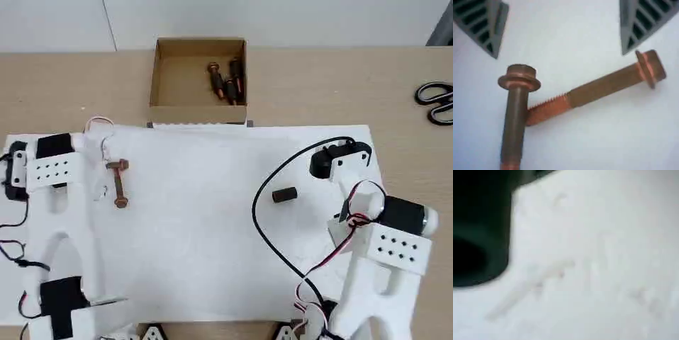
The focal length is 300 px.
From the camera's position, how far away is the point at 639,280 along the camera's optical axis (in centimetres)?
20.9

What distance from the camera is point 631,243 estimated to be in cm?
20.2

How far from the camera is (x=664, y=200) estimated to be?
0.195 metres

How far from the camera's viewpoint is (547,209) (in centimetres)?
19.7

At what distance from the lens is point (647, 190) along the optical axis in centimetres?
19.3

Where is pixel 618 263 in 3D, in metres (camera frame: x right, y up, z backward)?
(0.037, -0.006, -0.206)

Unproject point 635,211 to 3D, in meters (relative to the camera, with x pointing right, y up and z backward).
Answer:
(0.046, 0.028, -0.197)

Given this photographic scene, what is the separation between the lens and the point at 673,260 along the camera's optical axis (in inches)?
8.09

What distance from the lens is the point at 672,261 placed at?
8.09 inches

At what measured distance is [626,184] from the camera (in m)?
0.193

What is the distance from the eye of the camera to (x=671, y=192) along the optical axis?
193 mm
